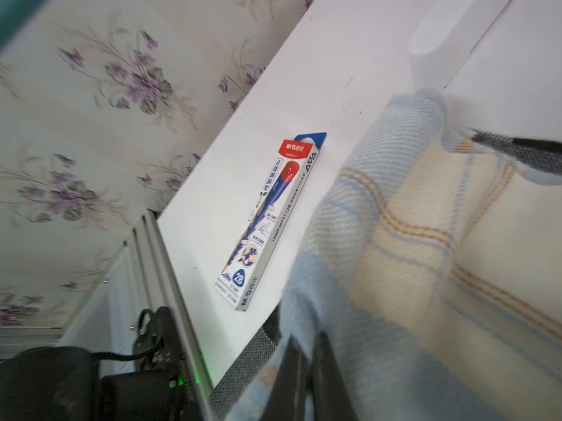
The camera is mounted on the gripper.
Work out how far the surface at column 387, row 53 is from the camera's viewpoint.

Approximately 0.254 m.

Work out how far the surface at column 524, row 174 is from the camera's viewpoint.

Approximately 0.131 m.

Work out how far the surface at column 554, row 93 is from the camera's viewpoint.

Approximately 0.148 m.

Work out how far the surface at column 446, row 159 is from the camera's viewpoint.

Approximately 0.129 m.

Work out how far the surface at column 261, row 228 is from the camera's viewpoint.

Approximately 0.258 m.

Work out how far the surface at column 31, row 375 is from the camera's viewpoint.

Approximately 0.188 m.

